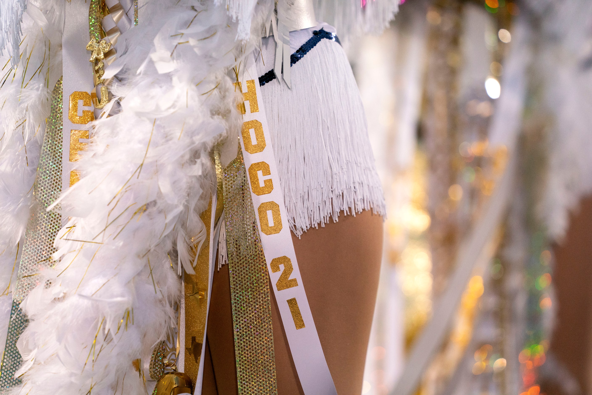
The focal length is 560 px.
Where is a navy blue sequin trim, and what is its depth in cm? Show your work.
Position in the image: (301, 52)
Opposite edges: (259, 83), (330, 32)
Size in the image = √((330 - 259)² + (83 - 32)²) = 87 px
Real size ≈ 9.4 cm
Distance = focal length × real size / size in the image = 560 × 9.4 / 87 = 60.5 cm
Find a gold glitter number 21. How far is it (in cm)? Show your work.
Position in the image: (287, 285)
Opposite edges: (279, 257), (301, 329)
Size in the image = √((301 - 279)² + (329 - 257)²) = 75 px
Real size ≈ 7.5 cm
Distance = focal length × real size / size in the image = 560 × 7.5 / 75 = 56.0 cm
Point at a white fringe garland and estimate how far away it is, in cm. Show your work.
Position in the image: (321, 138)
Opposite edges: (310, 33), (335, 220)
Size in the image = √((335 - 310)² + (220 - 33)²) = 189 px
Real size ≈ 19.8 cm
Distance = focal length × real size / size in the image = 560 × 19.8 / 189 = 58.7 cm
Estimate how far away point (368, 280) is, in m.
0.59
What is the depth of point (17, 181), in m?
0.62
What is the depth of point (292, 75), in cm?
59.2
